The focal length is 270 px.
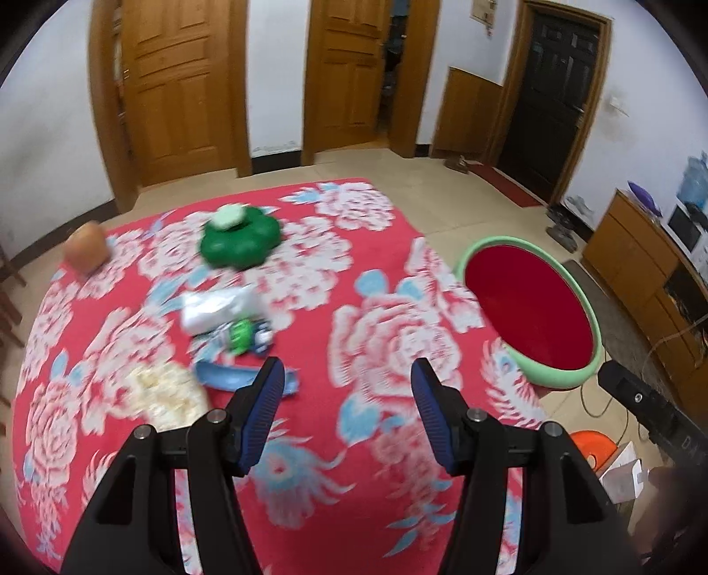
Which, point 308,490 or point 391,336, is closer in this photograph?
point 308,490

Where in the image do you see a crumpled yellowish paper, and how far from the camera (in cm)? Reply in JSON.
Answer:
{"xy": [167, 394], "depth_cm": 12.8}

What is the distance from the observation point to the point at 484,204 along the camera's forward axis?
1.651 metres

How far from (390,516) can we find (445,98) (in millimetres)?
2478

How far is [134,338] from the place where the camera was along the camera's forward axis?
19.1cm

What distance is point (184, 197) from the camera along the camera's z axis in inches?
55.30

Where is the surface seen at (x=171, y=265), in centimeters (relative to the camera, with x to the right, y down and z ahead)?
(-20.2, -3.0, 25.9)

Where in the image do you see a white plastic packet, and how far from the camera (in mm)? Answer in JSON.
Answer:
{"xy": [217, 306], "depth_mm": 197}

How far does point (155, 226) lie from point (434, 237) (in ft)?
3.991

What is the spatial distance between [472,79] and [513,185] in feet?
3.445

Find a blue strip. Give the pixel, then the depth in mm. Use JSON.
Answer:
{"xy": [229, 376], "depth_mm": 172}

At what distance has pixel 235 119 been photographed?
4.279ft

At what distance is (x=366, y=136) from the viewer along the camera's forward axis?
85.81 inches

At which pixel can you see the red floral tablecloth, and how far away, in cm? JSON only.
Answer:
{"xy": [367, 283], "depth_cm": 26.2}

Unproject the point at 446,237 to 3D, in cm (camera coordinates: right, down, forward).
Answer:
(48.6, -27.9, 130.8)

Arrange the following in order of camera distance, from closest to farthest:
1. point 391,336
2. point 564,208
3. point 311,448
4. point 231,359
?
point 311,448
point 231,359
point 391,336
point 564,208

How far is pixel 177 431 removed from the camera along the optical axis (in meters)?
0.067

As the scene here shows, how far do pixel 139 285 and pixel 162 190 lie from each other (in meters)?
1.797

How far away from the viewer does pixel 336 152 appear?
1.997m

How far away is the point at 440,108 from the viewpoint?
5.922 ft

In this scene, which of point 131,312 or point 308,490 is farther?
point 131,312

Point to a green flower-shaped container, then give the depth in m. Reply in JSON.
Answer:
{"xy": [240, 240], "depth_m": 0.254}
